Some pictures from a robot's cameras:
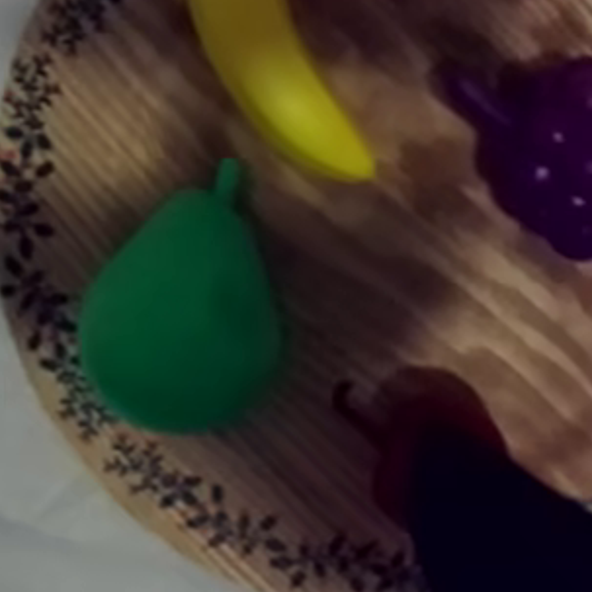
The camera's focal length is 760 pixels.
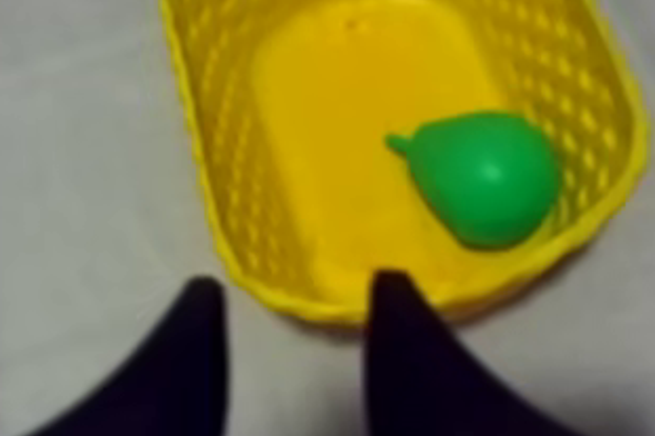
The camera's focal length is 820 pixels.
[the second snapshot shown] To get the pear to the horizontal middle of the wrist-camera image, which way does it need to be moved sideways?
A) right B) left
B

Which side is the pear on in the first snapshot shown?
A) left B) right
A

